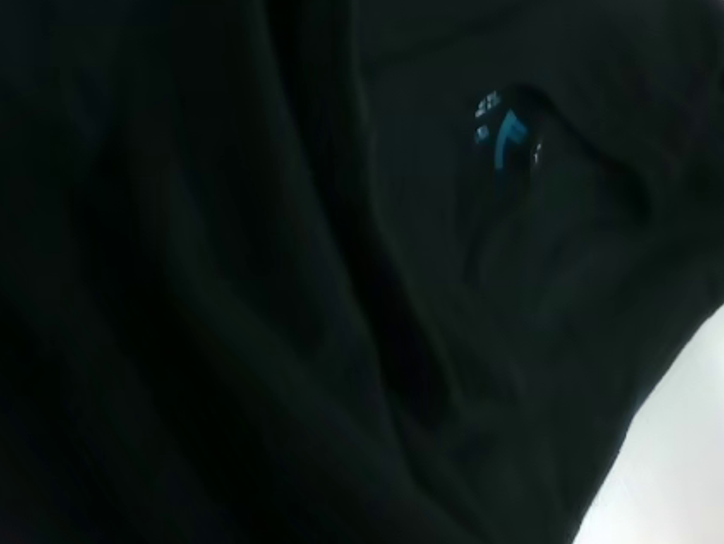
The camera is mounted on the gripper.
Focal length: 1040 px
Prompt: What's the distance from my viewpoint to point column 717, row 513? A rough figure will do.
Response: approximately 0.44 metres

Prompt: Is point column 690, row 369 nearer to the point the photo was taken from than point column 373, row 31? Answer yes or no.
Response: no

Prompt: How far is point column 510, row 0 from where the picture was taken? A rough figure will do.
Response: approximately 0.42 metres

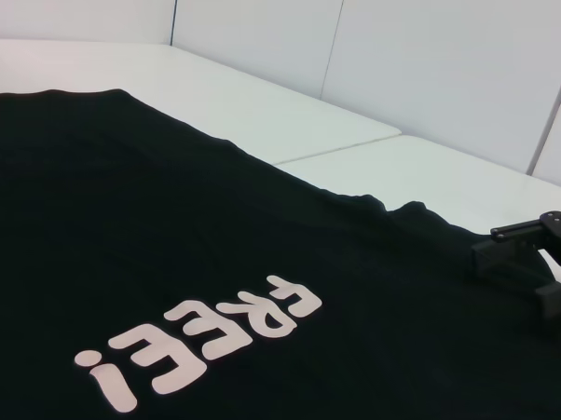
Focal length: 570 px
Prompt: What's the distance from my viewpoint to point column 140, row 328? A rough figure will do.
Response: approximately 0.33 metres

Prompt: Is point column 376, row 275 nearer to the point the photo was taken from than point column 422, row 395? Answer yes or no.
Response: no

Prompt: How far is point column 390, row 15 from where the picture was taken? A rough figure will do.
Response: approximately 0.90 metres

